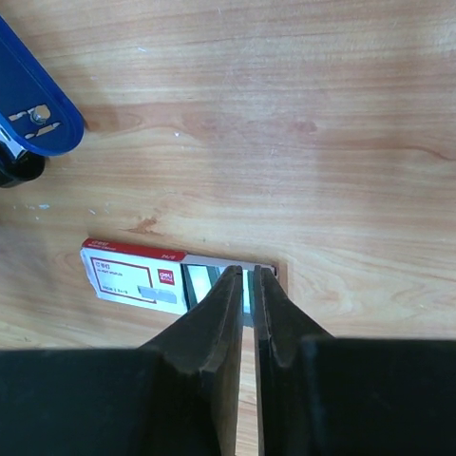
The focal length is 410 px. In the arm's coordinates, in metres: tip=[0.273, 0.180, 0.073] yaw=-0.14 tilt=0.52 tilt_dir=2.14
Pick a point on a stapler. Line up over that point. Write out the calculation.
Stapler: pixel (7, 114)
Spot straight below the gripper: (279, 207)
Error right in the picture ≈ -0.120 m
Error up in the picture ≈ 0.046 m
Picture right, in the arm's axes = (cos(yaw), sin(yaw)) = (cos(-0.14), sin(-0.14)) = (0.990, -0.140)
Picture up, in the arm's axes = (-sin(yaw), cos(yaw)) = (0.140, 0.990)
Move = error right × picture right + error up × picture up = -0.120 × (0.990, -0.140) + 0.046 × (0.140, 0.990) = (-0.112, 0.062) m
Goal = tip + move = (0.273, 0.180) + (-0.112, 0.062) = (0.161, 0.242) m
Distance to move = √((-0.112)² + 0.062²) = 0.128 m
Lined up to begin with (within 0.02 m)? 0.128 ≥ 0.02, so no
